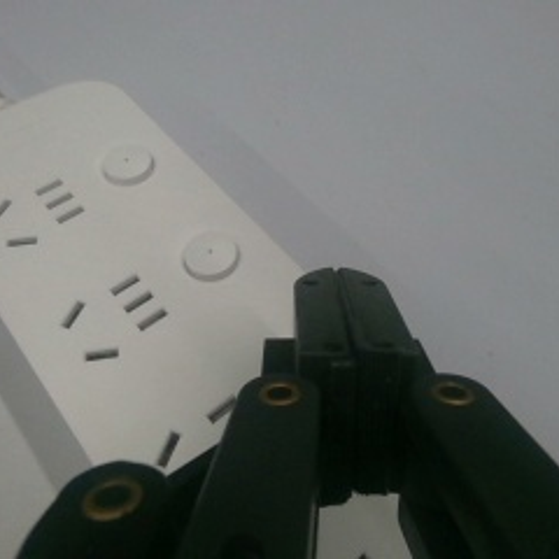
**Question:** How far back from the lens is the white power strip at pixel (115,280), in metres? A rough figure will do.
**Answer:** approximately 0.13m

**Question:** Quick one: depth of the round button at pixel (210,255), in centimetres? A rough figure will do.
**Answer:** approximately 13cm

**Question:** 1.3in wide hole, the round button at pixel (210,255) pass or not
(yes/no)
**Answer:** yes

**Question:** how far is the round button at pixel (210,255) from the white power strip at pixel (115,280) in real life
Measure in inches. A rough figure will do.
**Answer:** approximately 1in

